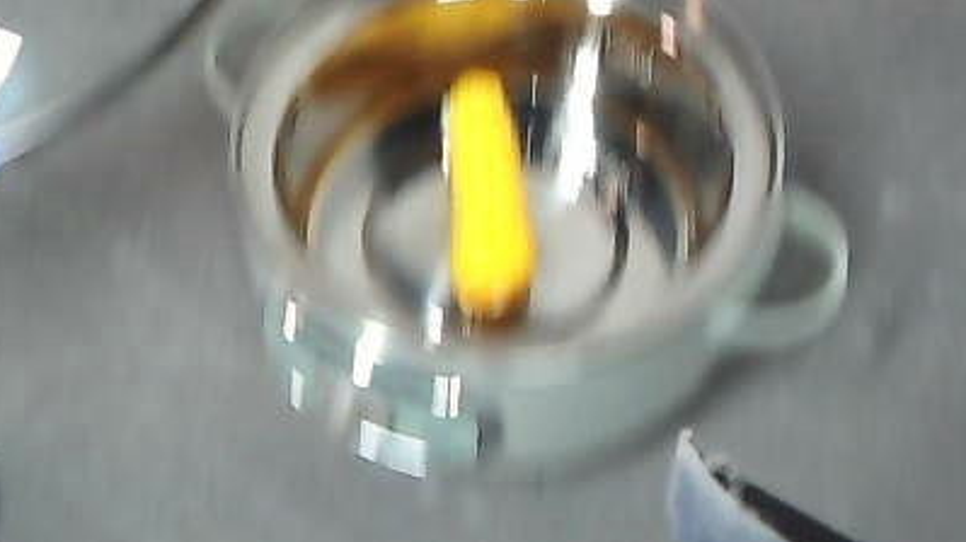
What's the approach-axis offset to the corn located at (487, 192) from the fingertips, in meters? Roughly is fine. 0.40 m
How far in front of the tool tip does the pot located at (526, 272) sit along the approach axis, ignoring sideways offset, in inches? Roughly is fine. 15 in
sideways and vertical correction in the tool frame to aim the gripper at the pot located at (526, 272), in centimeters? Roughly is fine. right by 8 cm, down by 12 cm
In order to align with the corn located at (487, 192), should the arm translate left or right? right
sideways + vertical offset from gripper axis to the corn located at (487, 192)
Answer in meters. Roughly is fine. right by 0.07 m, down by 0.09 m
